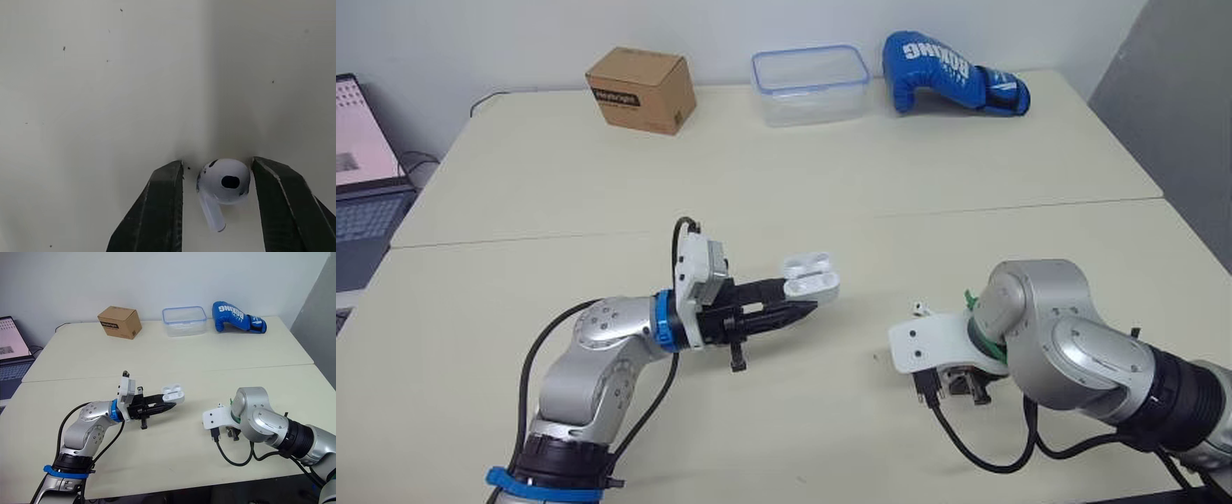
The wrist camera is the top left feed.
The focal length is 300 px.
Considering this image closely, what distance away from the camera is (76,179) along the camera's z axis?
106mm

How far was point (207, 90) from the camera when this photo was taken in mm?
92

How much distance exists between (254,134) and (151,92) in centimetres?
3.6

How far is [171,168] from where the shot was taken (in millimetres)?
83

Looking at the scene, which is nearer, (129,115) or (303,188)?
(303,188)

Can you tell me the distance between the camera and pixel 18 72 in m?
0.09

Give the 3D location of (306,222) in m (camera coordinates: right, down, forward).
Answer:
(0.030, 0.021, 0.062)

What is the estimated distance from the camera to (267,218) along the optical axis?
0.08 m

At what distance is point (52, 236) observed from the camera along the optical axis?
117mm

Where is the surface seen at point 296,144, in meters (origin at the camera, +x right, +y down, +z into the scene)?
(0.043, 0.006, 0.095)

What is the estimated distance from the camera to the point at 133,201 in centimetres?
10.8

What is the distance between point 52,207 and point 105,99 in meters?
0.05

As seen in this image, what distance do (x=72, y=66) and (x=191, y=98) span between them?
0.04 meters

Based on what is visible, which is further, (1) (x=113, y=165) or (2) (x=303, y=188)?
(1) (x=113, y=165)

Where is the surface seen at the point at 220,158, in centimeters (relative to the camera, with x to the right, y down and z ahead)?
(1.7, 1.1, 9.8)

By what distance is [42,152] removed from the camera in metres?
0.10

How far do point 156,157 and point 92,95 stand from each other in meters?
0.03

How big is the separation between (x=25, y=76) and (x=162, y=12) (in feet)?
0.15

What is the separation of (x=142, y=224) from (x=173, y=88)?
43 mm

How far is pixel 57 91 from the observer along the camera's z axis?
0.10 m

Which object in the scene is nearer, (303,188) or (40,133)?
(303,188)
